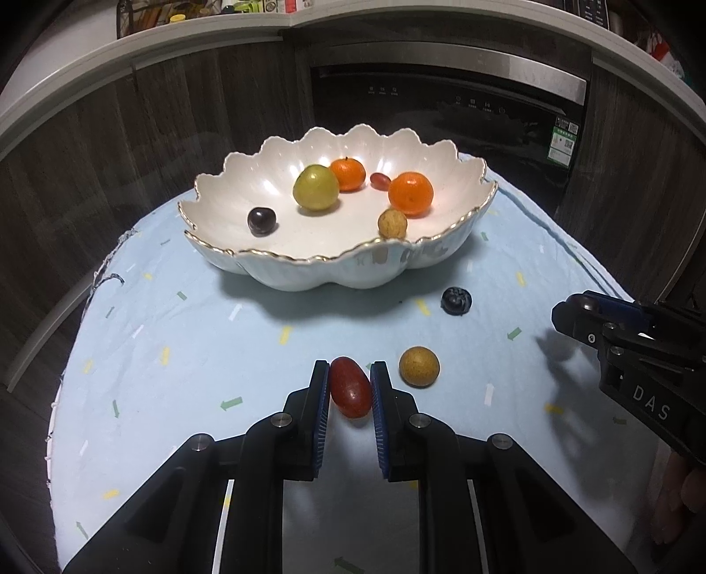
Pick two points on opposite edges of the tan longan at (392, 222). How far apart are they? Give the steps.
Actual size ~ 2.5 cm
Endpoints: (377, 222), (407, 223)
Apparent size = sqrt((407 - 377)**2 + (223 - 222)**2) = 30 px
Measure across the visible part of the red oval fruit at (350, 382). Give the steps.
Actual size ~ 2.8 cm
Endpoints: (348, 357), (353, 419)
Apparent size = sqrt((353 - 348)**2 + (419 - 357)**2) = 62 px
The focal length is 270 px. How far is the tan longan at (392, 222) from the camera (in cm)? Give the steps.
Distance from the camera = focal length * actual size / apparent size = 270 * 2.5 / 30 = 22.5 cm
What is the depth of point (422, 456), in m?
0.065
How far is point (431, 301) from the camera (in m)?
0.192
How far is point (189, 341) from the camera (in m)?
0.177
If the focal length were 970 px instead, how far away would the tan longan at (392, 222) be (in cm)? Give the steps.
Distance from the camera = focal length * actual size / apparent size = 970 * 2.5 / 30 = 80.8 cm
